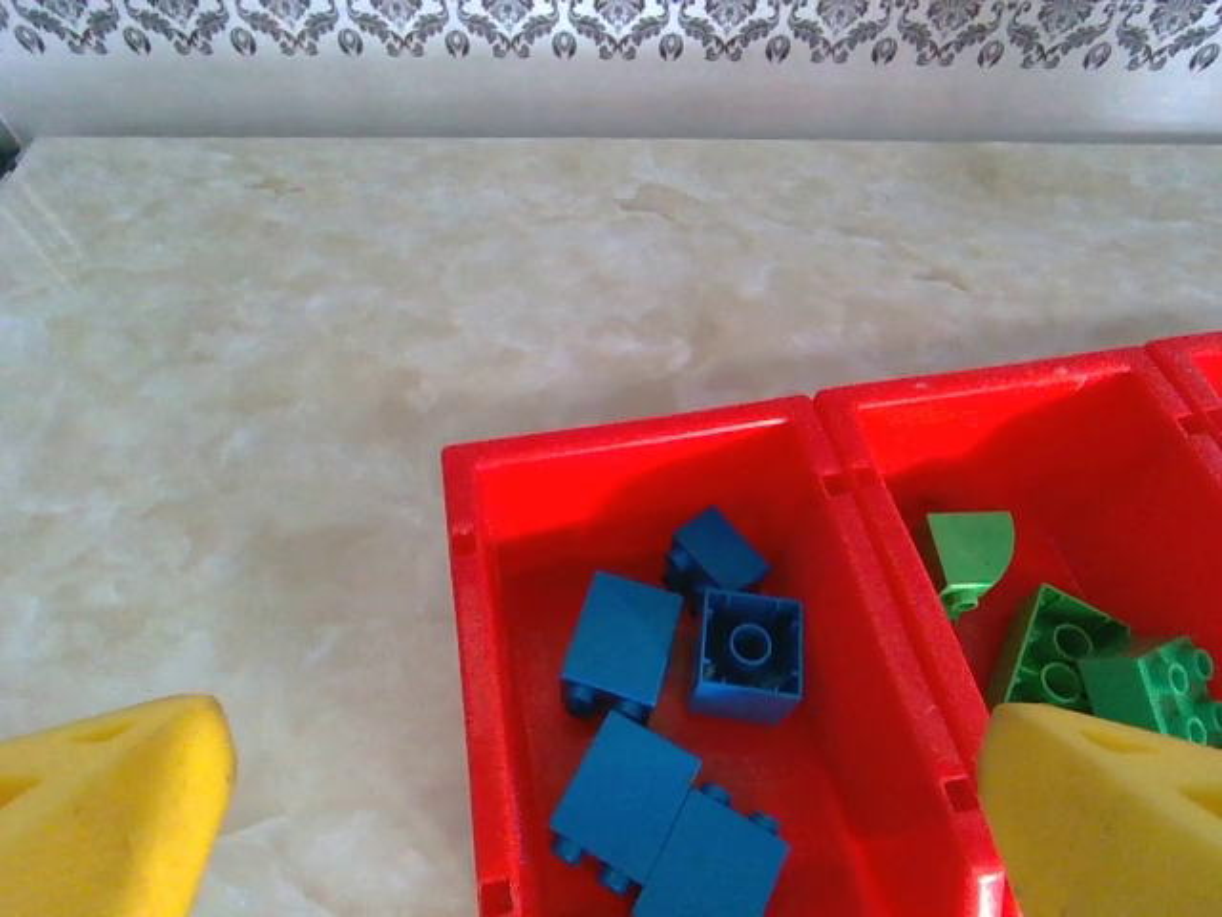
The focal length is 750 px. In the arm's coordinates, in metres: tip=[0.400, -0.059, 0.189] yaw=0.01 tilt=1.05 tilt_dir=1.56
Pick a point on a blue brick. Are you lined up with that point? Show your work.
Blue brick: at (625, 793)
Going straight down, the gripper lands at: (580, 879)
Gap right in the image: about 0.012 m
Gap up in the image: about 0.020 m
Image right, in the arm's axes = (cos(yaw), sin(yaw)) = (cos(0.01), sin(0.01)) = (1.000, 0.010)
Image up, in the arm's axes = (-sin(yaw), cos(yaw)) = (-0.010, 1.000)
Move = gap right * image right + gap up * image up = 0.012 * (1.000, 0.010) + 0.020 * (-0.010, 1.000) = (0.012, 0.020) m
Goal = tip + move = (0.400, -0.059) + (0.012, 0.020) = (0.412, -0.039) m
Distance to move = sqrt(0.012^2 + 0.020^2) = 0.023 m
Lined up (within 0.02 m)? 0.023 >= 0.02, so no
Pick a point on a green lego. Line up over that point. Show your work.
Green lego: at (1152, 686)
Going straight down, the gripper lands at: (580, 879)
Gap right in the image: about 0.170 m
Gap up in the image: about 0.047 m
Image right, in the arm's axes = (cos(yaw), sin(yaw)) = (cos(0.01), sin(0.01)) = (1.000, 0.010)
Image up, in the arm's axes = (-sin(yaw), cos(yaw)) = (-0.010, 1.000)
Move = gap right * image right + gap up * image up = 0.170 * (1.000, 0.010) + 0.047 * (-0.010, 1.000) = (0.170, 0.049) m
Goal = tip + move = (0.400, -0.059) + (0.170, 0.049) = (0.570, -0.010) m
Distance to move = sqrt(0.170^2 + 0.049^2) = 0.177 m
Already lined up (within 0.02 m)? 0.177 >= 0.02, so no
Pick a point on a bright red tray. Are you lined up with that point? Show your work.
Bright red tray: at (1089, 444)
Going straight down, the gripper lands at: (580, 879)
Gap right in the image: about 0.181 m
Gap up in the image: about 0.135 m
Image right, in the arm's axes = (cos(yaw), sin(yaw)) = (cos(0.01), sin(0.01)) = (1.000, 0.010)
Image up, in the arm's axes = (-sin(yaw), cos(yaw)) = (-0.010, 1.000)
Move = gap right * image right + gap up * image up = 0.181 * (1.000, 0.010) + 0.135 * (-0.010, 1.000) = (0.180, 0.137) m
Goal = tip + move = (0.400, -0.059) + (0.180, 0.137) = (0.580, 0.078) m
Distance to move = sqrt(0.180^2 + 0.137^2) = 0.226 m
Lined up (within 0.02 m)? 0.226 >= 0.02, so no
